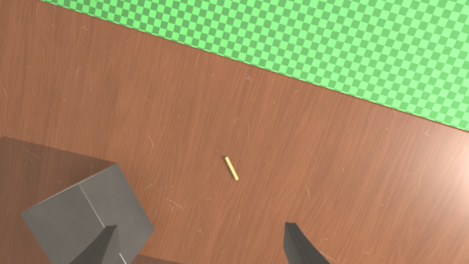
For alignment with the box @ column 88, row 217, is a left correction of the hand required? Answer yes or no. yes
Am I, at my fingertips, closer than 12 centimeters to the driver bit? Answer yes or no. no
Please tell me the depth of the box as seen from the camera. (in cm) about 27.3 centimeters
